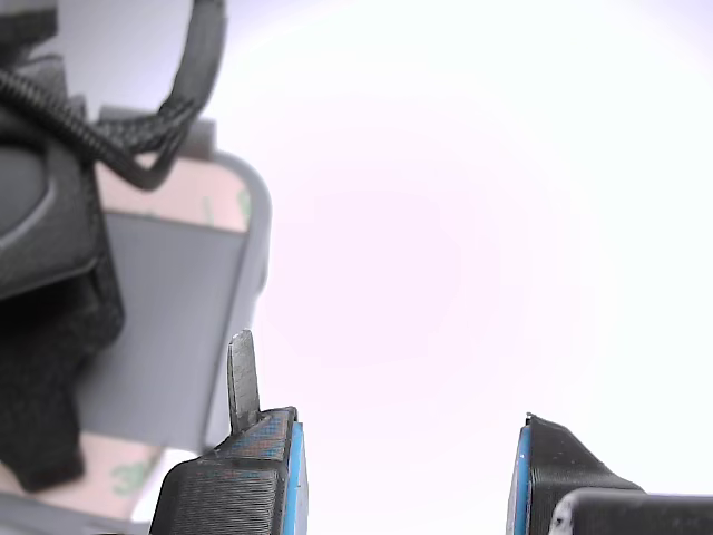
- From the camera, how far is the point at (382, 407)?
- Roughly 0.353 m.
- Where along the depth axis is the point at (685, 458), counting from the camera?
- Roughly 0.361 m.
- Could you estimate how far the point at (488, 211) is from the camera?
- Roughly 0.406 m.
